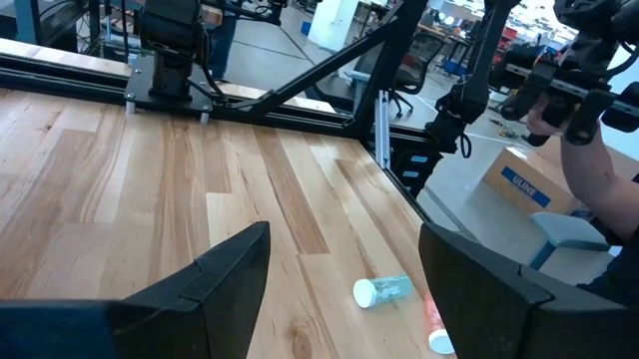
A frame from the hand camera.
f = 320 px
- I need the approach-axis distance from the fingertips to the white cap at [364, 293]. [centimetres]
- approx. 16.8 cm
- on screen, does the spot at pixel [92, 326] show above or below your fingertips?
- below
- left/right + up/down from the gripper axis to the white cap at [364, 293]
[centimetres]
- 3.2 cm to the right and 15.9 cm down
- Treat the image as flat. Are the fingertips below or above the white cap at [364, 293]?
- above
